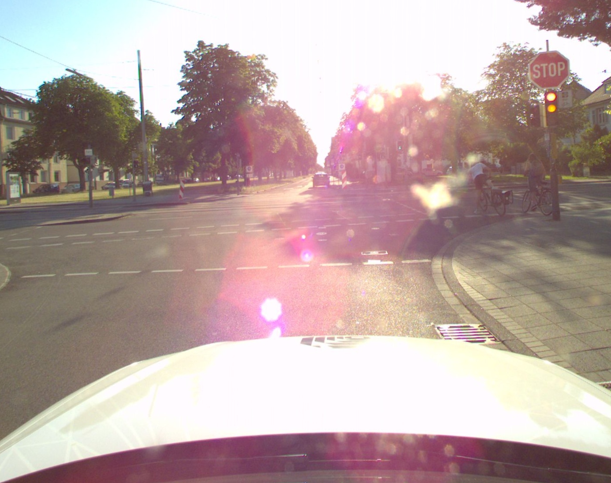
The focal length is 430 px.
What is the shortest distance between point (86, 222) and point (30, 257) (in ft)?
22.0

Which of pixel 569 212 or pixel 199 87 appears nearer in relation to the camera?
pixel 569 212

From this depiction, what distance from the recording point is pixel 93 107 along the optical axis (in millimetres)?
56441

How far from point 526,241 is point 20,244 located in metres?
12.2

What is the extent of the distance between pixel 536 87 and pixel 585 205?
5.79m

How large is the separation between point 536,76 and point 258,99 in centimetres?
4018

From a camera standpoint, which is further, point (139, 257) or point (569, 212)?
point (569, 212)

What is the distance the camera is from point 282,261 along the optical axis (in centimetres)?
766

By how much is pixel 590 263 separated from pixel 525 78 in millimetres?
5764

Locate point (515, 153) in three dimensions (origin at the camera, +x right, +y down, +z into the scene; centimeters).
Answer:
(2815, -1157, 5467)

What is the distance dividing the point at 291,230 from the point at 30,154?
50.3m

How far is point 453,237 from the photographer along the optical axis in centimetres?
941

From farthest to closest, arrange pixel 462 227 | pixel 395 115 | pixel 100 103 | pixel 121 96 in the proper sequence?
pixel 121 96 → pixel 100 103 → pixel 395 115 → pixel 462 227

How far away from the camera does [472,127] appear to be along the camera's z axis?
31012mm

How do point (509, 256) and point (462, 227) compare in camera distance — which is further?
point (462, 227)

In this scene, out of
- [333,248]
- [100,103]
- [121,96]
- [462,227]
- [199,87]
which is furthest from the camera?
[121,96]

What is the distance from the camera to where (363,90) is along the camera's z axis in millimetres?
42285

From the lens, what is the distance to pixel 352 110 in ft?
151

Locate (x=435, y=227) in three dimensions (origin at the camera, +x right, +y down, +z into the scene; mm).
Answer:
(3334, -370, 10826)

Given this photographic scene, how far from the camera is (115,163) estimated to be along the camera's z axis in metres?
65.3

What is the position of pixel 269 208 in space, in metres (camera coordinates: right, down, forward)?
(-1.40, -1.33, 17.30)

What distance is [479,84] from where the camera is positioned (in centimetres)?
3543

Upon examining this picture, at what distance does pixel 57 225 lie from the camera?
15308mm
